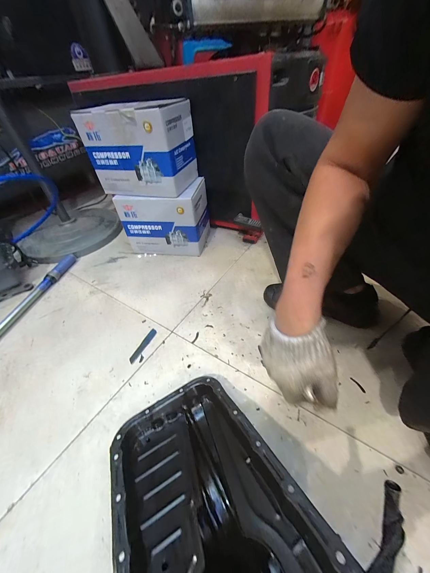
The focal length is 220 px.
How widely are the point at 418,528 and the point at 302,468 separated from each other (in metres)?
0.157

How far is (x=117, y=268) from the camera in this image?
0.788m

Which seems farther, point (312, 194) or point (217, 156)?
point (217, 156)

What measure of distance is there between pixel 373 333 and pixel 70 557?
673 millimetres

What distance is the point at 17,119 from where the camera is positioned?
0.855 metres

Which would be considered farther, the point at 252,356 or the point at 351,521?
the point at 252,356

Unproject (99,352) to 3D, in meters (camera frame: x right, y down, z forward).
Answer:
(-0.295, 0.169, 0.549)

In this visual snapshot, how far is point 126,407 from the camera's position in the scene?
44.4 cm

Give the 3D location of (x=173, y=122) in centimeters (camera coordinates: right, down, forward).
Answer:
(-11.0, -43.6, 57.3)

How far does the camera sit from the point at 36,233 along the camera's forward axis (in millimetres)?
925

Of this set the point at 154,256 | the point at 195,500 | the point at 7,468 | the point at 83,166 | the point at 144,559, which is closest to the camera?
the point at 144,559

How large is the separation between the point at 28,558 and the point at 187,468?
0.838 ft

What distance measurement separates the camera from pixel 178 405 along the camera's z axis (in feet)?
1.374

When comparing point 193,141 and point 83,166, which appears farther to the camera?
point 83,166

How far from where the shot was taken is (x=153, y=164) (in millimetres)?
606

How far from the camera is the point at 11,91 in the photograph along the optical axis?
84.4 centimetres

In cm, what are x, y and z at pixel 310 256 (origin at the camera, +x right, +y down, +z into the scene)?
(12.2, -3.9, 27.7)

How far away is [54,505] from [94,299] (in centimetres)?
47.7

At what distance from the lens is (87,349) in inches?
21.96

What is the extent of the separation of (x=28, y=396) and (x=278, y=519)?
0.542 meters

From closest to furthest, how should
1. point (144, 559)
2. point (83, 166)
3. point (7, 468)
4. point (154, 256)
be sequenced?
point (144, 559) → point (7, 468) → point (154, 256) → point (83, 166)

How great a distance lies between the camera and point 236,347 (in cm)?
52.5

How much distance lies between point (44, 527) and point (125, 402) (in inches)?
7.46
